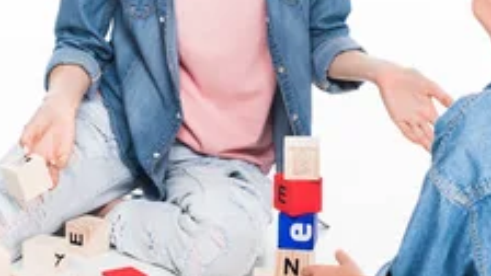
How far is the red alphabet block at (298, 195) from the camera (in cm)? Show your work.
Opposite edges: (273, 195), (322, 195)
Physical size ≈ 8.9 cm
Size in the image = 322 - 273 = 49 px
Focal length ≈ 1560 px
Distance from the camera = focal length · physical size / size in the image = 1560 · 8.9 / 49 = 283.3 cm
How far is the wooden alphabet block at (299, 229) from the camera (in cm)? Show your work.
Opposite edges: (276, 230), (317, 230)
Physical size ≈ 7.4 cm
Size in the image = 317 - 276 = 41 px
Distance from the camera = focal length · physical size / size in the image = 1560 · 7.4 / 41 = 281.6 cm
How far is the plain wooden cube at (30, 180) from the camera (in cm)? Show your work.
Opposite edges: (20, 157), (36, 201)
Physical size ≈ 8.6 cm
Size in the image = √((36 - 20)² + (201 - 157)²) = 47 px
Distance from the camera = focal length · physical size / size in the image = 1560 · 8.6 / 47 = 285.4 cm
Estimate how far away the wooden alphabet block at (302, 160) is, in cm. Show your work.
Opposite edges: (301, 136), (301, 180)
Physical size ≈ 7.9 cm
Size in the image = 180 - 136 = 44 px
Distance from the camera = focal length · physical size / size in the image = 1560 · 7.9 / 44 = 280.1 cm
